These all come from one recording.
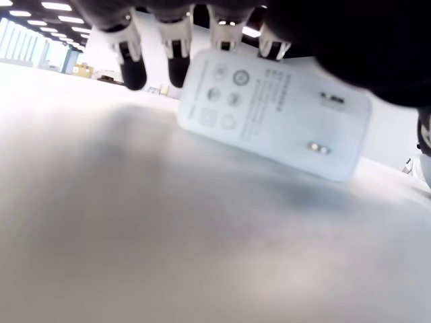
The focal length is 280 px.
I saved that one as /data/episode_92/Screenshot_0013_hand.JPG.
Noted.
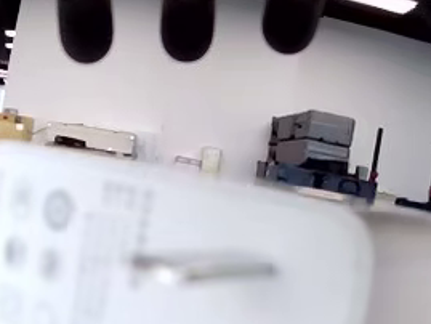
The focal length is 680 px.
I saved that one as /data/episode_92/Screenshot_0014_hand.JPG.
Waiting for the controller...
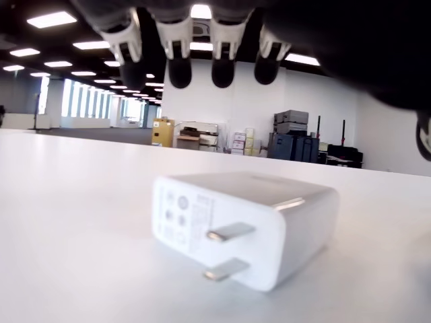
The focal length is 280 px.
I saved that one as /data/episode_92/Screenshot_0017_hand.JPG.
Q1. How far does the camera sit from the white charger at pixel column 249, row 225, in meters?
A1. about 0.081 m

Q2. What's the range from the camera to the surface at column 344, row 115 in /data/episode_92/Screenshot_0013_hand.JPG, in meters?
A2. about 0.072 m

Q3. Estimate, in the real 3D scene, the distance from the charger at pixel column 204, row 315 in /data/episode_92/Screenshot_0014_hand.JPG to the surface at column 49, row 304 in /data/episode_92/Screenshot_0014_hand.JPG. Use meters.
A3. about 0.024 m

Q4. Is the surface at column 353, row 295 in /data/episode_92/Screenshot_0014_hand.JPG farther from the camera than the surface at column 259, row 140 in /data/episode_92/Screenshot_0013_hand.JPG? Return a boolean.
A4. false

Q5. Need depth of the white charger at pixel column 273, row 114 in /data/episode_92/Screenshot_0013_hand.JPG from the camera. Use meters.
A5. about 0.080 m

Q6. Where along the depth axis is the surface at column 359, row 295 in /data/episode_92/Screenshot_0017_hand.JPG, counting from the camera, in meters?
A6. about 0.078 m

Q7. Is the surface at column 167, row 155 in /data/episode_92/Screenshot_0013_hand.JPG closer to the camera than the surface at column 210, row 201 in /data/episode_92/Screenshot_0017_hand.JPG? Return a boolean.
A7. true

